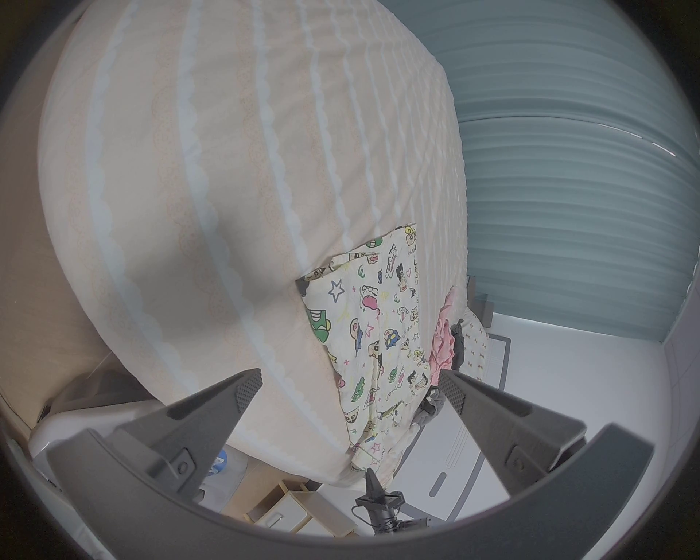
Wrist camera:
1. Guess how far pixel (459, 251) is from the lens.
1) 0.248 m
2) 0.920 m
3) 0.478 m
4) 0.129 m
2) 0.920 m
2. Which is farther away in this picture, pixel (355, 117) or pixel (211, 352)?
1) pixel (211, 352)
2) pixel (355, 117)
2) pixel (355, 117)
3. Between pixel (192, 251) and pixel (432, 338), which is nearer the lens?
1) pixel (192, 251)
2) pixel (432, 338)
1) pixel (192, 251)
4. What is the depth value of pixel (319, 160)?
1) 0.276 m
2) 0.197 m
2) 0.197 m
